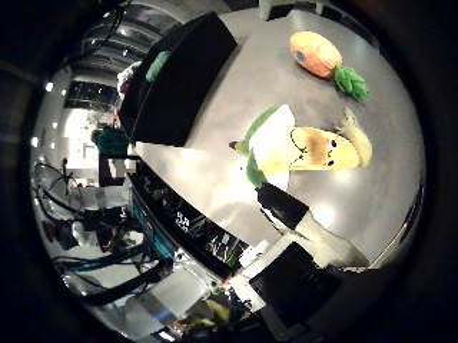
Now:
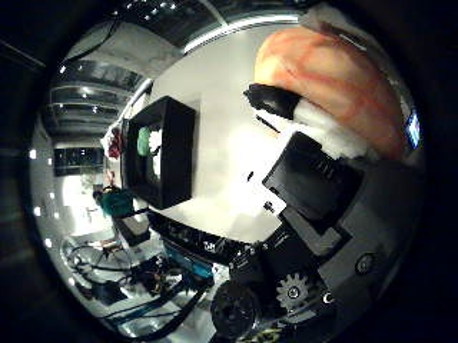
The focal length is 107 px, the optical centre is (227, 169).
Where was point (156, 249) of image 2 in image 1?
[122, 199]
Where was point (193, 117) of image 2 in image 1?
[231, 51]
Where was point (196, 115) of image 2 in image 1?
[237, 49]
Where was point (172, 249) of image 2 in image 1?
[138, 206]
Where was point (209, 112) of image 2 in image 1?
[256, 49]
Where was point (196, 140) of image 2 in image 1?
[224, 73]
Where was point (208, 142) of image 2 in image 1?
[240, 77]
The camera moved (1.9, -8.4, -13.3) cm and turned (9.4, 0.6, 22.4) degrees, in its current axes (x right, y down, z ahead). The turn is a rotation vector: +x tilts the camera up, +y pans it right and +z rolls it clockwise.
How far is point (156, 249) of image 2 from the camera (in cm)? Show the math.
Match in image 1: (122, 199)
Lens distortion: too large to triangulate
Estimated depth: about 43.2 cm
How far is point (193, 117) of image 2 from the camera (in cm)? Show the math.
Match in image 1: (231, 51)
Lens distortion: too large to triangulate
Estimated depth: about 38.3 cm
